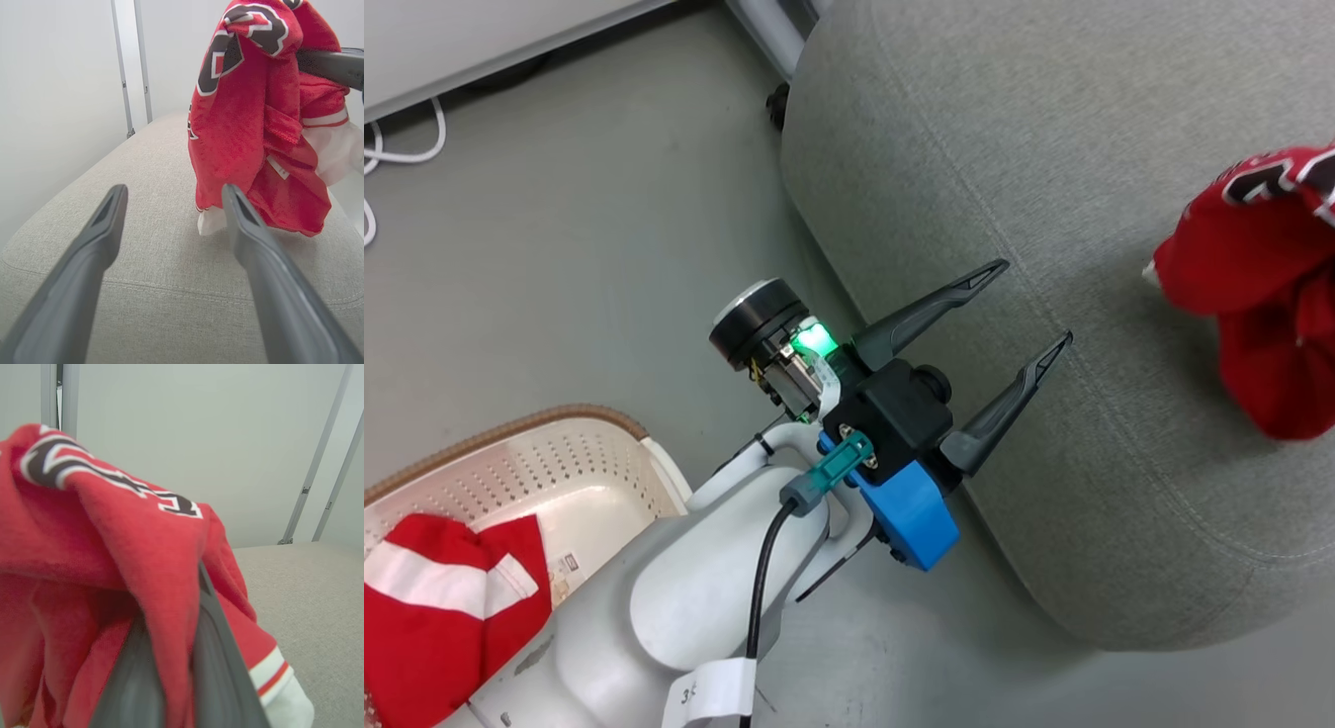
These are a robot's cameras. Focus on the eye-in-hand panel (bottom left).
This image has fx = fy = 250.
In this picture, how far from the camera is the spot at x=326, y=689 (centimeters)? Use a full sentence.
The distance between the lens and the spot at x=326, y=689 is 28.1 cm.
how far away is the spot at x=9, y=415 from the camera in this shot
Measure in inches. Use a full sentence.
The spot at x=9, y=415 appears at a camera distance of 20.5 in.
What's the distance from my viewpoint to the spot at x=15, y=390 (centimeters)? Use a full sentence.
Looking through the camera, the spot at x=15, y=390 is about 50.7 cm away.
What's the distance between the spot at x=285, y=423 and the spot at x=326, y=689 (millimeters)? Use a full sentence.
Going straight from the spot at x=285, y=423 to the spot at x=326, y=689 covers 954 mm.
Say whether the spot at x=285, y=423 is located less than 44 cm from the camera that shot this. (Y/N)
N.
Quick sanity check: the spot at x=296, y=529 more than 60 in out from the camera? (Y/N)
N.
